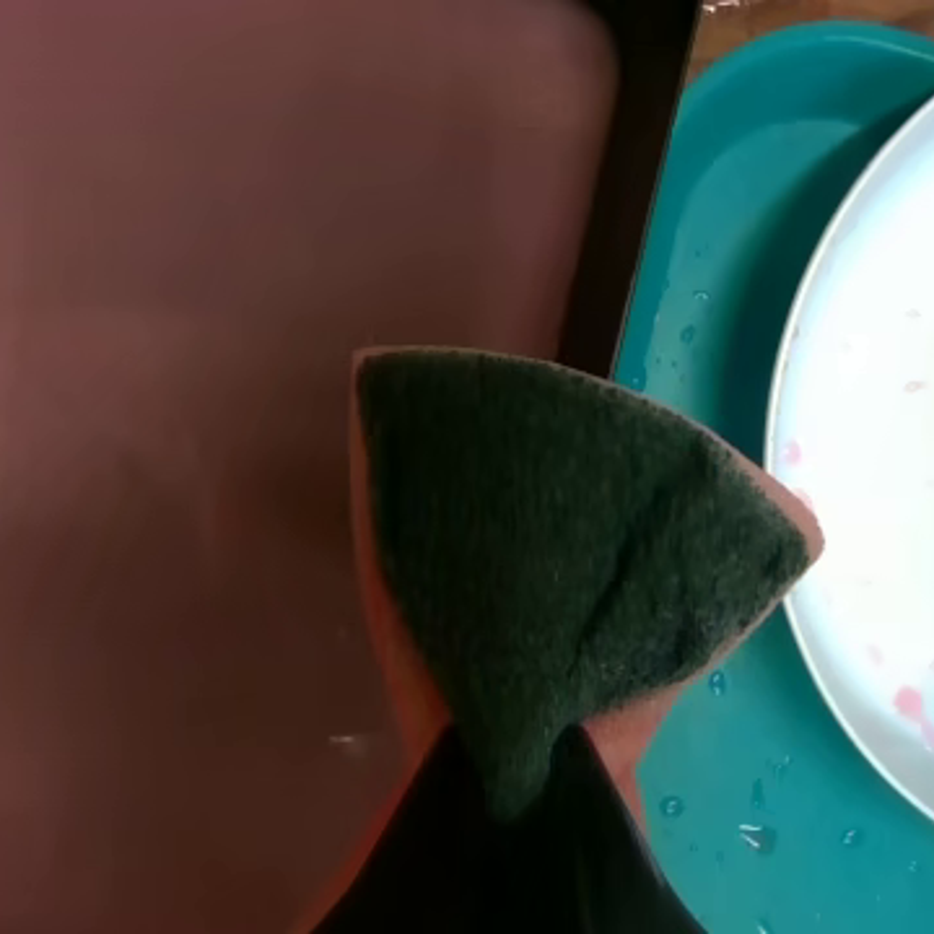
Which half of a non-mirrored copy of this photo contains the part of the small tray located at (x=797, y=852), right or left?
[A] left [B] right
[B] right
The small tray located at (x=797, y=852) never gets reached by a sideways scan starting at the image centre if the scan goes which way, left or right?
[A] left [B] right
[A] left
